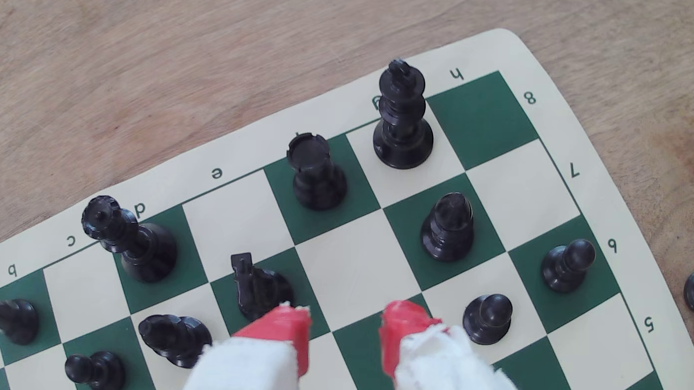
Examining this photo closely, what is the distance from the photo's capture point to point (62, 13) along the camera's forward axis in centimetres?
30.4

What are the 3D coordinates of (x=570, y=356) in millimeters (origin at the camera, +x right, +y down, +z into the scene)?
(87, 63, 217)

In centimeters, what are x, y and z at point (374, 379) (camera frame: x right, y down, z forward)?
(1.1, 6.9, 22.1)

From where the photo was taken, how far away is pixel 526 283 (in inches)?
9.01

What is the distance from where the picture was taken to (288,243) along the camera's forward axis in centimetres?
24.3

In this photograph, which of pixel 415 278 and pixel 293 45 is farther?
pixel 293 45

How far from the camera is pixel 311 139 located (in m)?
0.223

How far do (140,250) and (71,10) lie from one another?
6.55 inches

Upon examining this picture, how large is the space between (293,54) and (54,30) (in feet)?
0.473

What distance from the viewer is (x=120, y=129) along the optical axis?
0.270 metres

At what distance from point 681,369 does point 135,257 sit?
23.0 cm

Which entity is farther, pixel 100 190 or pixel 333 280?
pixel 100 190

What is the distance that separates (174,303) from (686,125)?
0.245 m

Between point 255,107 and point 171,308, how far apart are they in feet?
0.312

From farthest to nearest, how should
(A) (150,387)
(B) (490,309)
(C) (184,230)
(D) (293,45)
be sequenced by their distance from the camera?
1. (D) (293,45)
2. (C) (184,230)
3. (A) (150,387)
4. (B) (490,309)

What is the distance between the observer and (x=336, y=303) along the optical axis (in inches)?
9.16

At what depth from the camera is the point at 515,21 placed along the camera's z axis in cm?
27.4

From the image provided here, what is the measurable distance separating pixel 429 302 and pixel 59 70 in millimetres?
220

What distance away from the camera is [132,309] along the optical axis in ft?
0.780

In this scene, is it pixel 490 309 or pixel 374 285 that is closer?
pixel 490 309

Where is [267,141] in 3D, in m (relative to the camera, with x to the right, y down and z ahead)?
(-0.034, -0.023, 0.259)

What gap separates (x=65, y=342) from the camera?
9.26 inches

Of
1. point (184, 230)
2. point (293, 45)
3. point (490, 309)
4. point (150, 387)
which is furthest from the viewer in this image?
point (293, 45)
